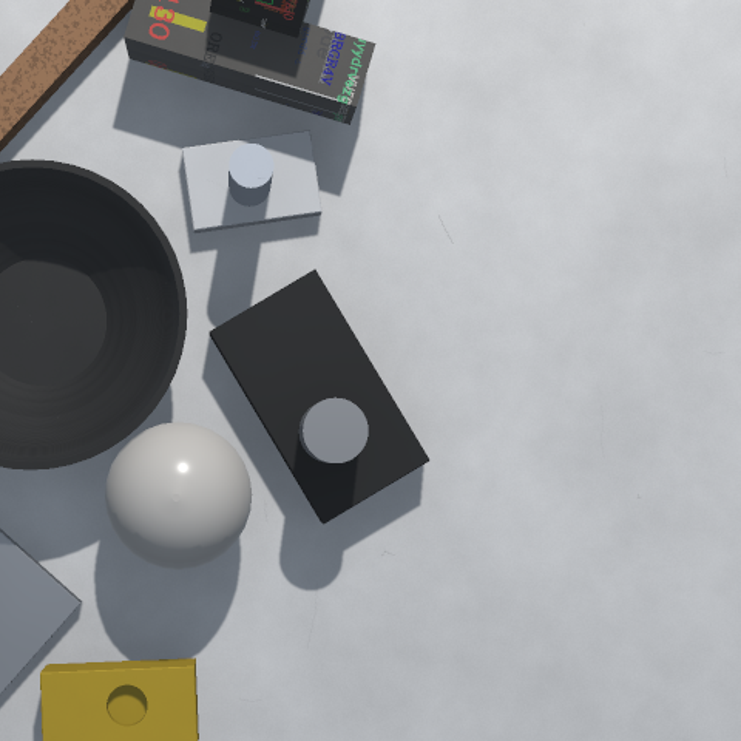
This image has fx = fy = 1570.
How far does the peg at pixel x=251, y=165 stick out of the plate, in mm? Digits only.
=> 52
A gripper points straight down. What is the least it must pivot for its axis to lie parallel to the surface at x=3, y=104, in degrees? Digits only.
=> 90
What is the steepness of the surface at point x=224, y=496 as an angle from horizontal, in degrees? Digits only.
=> 40
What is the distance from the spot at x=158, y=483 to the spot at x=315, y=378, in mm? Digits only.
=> 96
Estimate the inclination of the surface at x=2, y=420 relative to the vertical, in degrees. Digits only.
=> 44
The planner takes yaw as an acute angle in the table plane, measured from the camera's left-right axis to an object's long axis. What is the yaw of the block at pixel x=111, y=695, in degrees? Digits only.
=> 3
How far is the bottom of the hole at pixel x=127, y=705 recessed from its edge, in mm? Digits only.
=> 5
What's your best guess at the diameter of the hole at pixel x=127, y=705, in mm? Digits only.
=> 19
